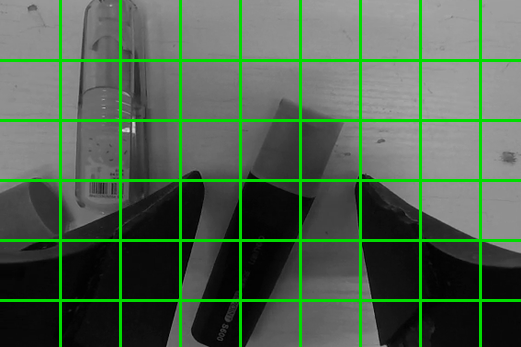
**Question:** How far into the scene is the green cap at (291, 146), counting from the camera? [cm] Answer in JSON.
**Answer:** {"estimate_cm": 13.5}

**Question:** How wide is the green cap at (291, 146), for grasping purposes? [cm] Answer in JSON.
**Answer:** {"estimate_cm": 2.5}

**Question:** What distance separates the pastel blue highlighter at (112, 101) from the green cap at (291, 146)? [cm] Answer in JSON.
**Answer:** {"estimate_cm": 7.0}

